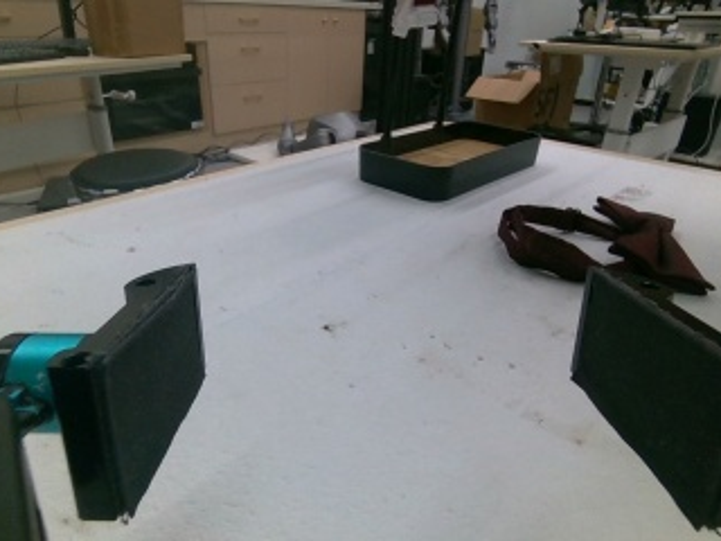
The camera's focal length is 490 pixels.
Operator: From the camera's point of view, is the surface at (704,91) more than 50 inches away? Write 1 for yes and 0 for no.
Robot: 1
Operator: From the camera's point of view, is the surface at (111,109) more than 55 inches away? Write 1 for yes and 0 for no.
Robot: 1
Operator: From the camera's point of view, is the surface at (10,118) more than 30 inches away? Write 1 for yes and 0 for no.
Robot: 1
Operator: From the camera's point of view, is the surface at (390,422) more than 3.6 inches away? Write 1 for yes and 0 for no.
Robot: 1
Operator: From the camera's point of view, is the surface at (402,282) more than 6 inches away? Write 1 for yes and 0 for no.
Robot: 1
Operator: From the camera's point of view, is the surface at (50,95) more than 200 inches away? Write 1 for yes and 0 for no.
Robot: 0
